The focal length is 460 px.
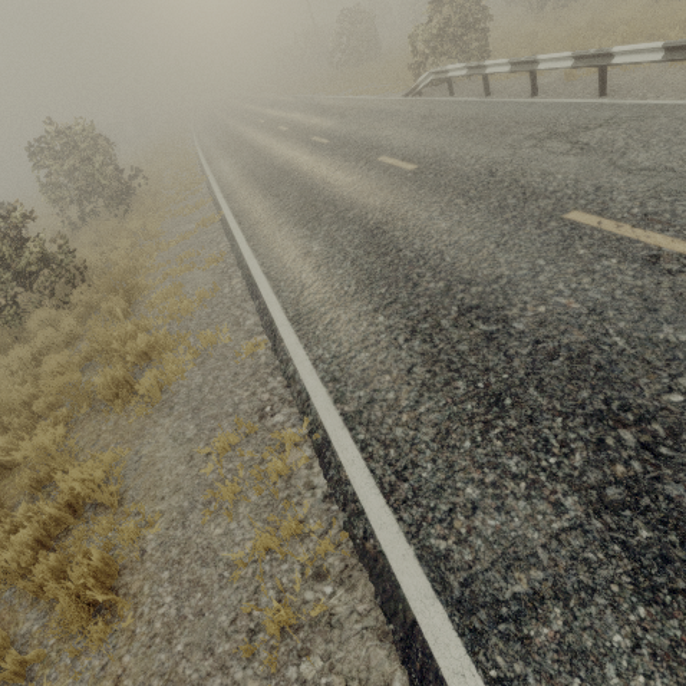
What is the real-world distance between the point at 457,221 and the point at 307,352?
2.95 metres

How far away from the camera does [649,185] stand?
5.61 metres

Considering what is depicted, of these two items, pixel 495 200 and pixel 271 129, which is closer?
pixel 495 200

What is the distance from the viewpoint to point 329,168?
1134 centimetres

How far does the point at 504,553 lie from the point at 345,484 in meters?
1.29

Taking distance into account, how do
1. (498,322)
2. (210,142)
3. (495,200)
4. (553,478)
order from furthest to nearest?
(210,142), (495,200), (498,322), (553,478)

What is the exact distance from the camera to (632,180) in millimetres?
5863

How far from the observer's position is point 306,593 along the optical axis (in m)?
3.11

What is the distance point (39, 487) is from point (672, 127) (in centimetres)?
961

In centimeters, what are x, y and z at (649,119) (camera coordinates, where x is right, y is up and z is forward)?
(468, 342, 741)

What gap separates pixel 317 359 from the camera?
507 centimetres

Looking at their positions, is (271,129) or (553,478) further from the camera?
(271,129)

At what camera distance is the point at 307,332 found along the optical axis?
5611 mm

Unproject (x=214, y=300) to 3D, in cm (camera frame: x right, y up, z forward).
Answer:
(-222, 72, 779)

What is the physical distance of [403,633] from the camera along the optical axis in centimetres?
267

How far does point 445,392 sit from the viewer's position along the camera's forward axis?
13.1 feet

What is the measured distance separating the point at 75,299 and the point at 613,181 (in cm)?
984

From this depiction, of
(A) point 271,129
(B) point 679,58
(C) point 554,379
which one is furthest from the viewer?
(A) point 271,129

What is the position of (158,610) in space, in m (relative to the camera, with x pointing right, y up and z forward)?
(-1.40, -2.03, 3.36)

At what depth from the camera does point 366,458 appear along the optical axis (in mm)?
3722

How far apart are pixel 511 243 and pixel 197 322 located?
15.6ft

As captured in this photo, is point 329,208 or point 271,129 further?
point 271,129
